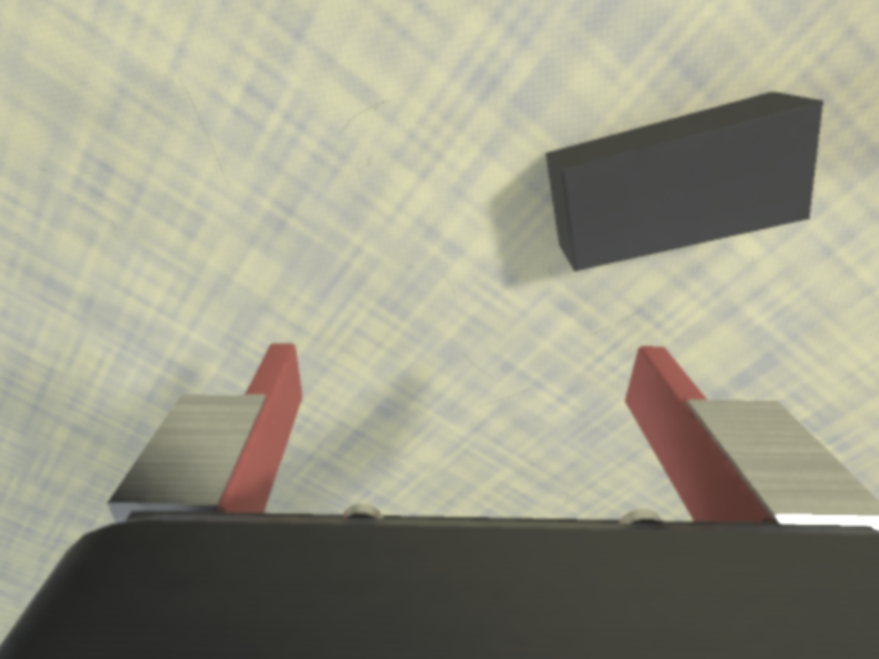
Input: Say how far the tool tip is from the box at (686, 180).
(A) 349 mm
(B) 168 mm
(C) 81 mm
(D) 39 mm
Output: C
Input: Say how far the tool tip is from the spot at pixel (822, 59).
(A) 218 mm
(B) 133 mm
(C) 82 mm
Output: B
